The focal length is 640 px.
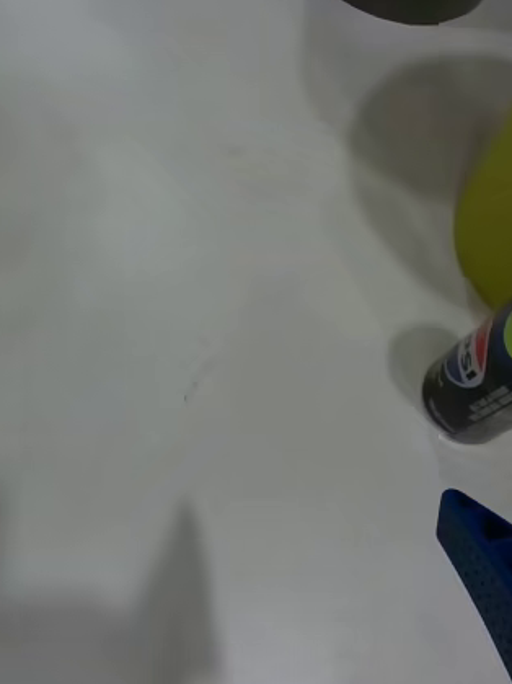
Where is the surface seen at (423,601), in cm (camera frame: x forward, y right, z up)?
(32.2, 8.1, -12.7)

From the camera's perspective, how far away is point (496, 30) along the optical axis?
0.508 metres

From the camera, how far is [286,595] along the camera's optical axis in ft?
1.013

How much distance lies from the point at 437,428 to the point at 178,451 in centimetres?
14.4

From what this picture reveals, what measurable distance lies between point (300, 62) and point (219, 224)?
156mm

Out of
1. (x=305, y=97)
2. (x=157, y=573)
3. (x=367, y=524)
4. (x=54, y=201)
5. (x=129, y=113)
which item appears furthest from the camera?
(x=305, y=97)

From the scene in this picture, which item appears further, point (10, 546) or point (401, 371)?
point (401, 371)

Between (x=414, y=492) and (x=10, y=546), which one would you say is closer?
(x=10, y=546)

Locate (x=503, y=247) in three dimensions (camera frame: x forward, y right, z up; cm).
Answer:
(36.8, 13.7, 5.3)

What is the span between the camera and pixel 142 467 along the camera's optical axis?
31.6 cm

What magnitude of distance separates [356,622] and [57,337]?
0.206 metres

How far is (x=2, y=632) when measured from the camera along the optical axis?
27.0 centimetres

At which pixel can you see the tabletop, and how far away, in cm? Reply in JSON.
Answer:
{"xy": [106, 265], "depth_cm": 35.9}

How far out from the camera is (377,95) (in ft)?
1.506

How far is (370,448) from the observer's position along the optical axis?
0.350 metres

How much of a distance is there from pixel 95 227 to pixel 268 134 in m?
0.137

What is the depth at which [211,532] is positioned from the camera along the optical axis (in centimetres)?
31.2

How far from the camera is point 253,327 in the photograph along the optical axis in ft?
1.196
